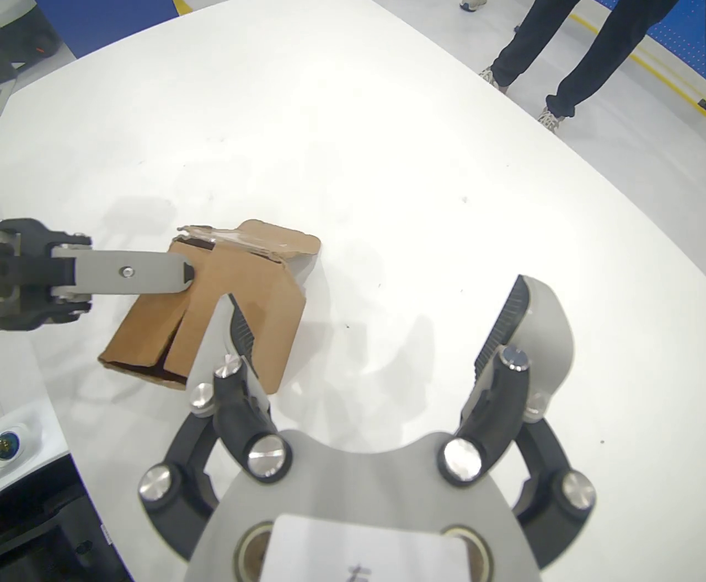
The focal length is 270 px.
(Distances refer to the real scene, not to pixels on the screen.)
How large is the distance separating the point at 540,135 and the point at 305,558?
0.447 metres

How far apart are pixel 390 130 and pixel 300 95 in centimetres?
12.4

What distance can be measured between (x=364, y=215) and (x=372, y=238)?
0.090 ft

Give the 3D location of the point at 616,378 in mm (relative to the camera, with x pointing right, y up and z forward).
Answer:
(235, -95, 227)

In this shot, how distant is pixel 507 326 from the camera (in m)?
0.085

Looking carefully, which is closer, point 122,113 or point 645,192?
point 122,113

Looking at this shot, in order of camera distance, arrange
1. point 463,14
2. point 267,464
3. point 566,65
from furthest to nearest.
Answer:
point 463,14
point 566,65
point 267,464

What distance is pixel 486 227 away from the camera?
0.276 metres

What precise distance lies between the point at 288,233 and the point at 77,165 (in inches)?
10.44

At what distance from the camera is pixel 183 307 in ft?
0.463

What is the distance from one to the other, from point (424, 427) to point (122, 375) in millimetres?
246

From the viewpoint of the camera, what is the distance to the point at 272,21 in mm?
389

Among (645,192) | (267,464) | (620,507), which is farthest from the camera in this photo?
(645,192)

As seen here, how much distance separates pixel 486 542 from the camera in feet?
0.145

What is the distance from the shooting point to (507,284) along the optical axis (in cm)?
25.4

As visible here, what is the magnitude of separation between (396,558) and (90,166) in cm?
41.2

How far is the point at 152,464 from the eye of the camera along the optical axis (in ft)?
0.584

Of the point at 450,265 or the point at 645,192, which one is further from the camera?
the point at 645,192

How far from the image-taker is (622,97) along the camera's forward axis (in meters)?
1.498

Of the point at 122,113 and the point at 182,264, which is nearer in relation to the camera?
the point at 182,264

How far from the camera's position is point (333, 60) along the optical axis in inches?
14.20

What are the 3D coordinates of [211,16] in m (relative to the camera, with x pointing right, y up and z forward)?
(-0.234, 0.410, 0.385)

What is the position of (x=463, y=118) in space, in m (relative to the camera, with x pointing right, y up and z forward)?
(0.135, 0.203, 0.336)
